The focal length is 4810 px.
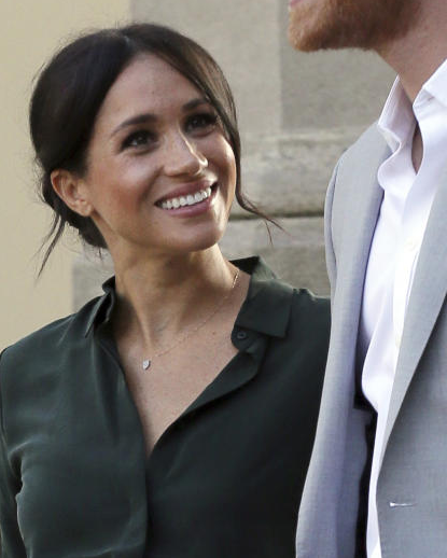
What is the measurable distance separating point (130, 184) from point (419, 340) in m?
1.88

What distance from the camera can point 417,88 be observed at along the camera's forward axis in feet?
19.2

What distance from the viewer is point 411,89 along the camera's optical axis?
589 cm

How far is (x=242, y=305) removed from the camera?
7.31m

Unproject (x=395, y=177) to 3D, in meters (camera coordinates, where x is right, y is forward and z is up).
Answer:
(0.21, 5.98, 0.13)

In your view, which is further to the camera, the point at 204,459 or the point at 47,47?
the point at 47,47

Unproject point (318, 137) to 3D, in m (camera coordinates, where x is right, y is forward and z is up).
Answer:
(0.19, 9.65, 0.28)

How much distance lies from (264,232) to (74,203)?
2.09 metres

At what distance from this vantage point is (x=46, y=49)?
40.0ft

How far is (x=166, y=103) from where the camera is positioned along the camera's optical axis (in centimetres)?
740

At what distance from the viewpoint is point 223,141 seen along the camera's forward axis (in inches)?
293

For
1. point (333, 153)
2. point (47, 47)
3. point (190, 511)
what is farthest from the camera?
point (47, 47)

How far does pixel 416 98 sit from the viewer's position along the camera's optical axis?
5853 mm

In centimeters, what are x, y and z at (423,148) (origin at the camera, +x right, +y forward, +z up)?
(24, 585, 16)

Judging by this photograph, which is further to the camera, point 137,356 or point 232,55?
point 232,55

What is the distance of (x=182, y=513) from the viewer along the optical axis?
6907 millimetres

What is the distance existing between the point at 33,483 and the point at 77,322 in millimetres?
490

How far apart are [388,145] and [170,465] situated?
958 millimetres

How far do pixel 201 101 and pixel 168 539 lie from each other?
848 mm

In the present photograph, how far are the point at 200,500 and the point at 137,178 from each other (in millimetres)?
608

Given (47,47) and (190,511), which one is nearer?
(190,511)

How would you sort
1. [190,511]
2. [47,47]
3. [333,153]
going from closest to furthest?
1. [190,511]
2. [333,153]
3. [47,47]

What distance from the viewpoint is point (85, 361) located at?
740cm
